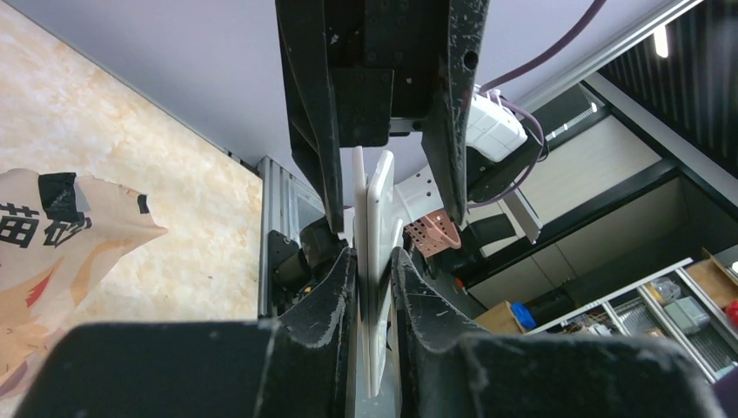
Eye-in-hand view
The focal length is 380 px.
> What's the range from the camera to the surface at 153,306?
431 mm.
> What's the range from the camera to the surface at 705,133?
3303 mm.
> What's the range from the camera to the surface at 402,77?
216 mm.
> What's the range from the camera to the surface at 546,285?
4091 mm.
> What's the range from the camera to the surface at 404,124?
236 mm.
